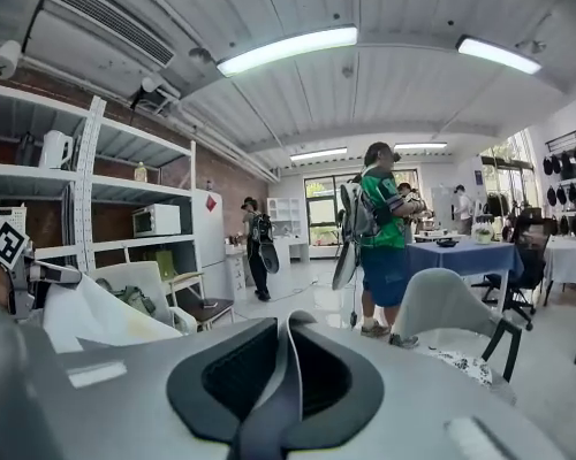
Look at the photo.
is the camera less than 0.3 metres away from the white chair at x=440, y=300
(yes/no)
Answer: no
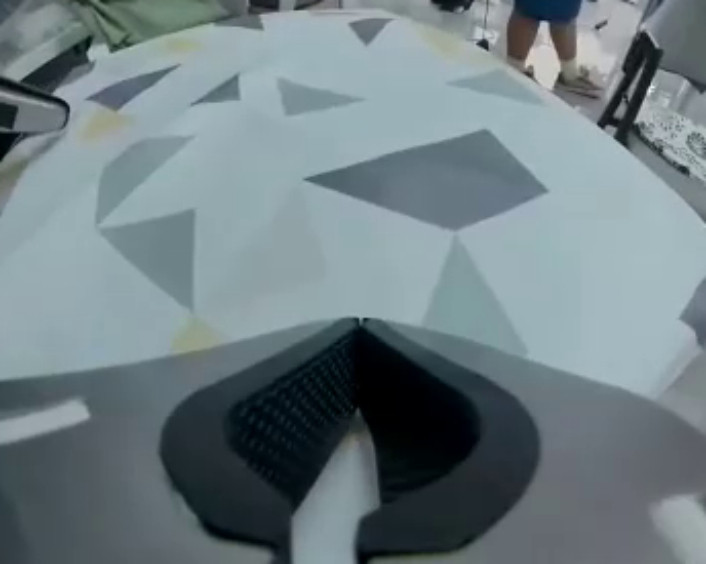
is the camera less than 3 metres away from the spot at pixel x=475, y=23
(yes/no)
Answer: yes
